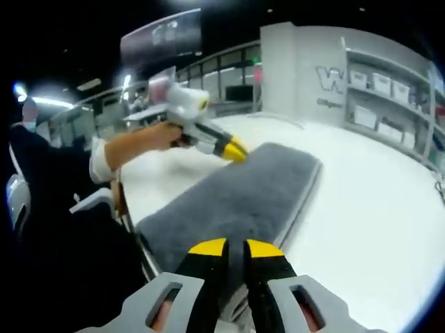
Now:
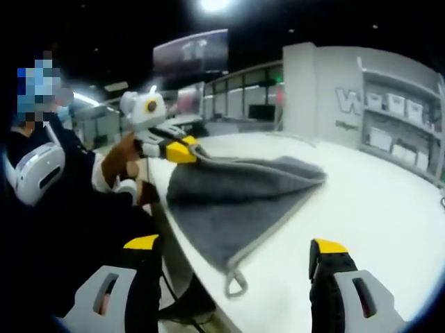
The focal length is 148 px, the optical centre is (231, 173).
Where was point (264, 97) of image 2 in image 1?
[241, 78]
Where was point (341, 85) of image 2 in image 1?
[322, 64]
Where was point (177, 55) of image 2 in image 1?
[147, 41]
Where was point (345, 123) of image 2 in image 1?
[328, 101]
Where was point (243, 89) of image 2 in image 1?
[219, 71]
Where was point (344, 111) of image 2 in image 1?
[326, 89]
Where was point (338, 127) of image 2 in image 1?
[320, 105]
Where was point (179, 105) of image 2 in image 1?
[151, 94]
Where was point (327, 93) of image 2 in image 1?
[308, 72]
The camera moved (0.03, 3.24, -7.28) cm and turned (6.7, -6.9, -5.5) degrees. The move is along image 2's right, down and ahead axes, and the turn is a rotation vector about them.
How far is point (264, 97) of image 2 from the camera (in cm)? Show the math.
Same point in image 1: (241, 78)
Lens distortion: too large to triangulate
Depth ≈ 377.1 cm
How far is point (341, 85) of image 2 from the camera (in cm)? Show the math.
Same point in image 1: (322, 64)
Lens distortion: too large to triangulate
Depth ≈ 174.7 cm
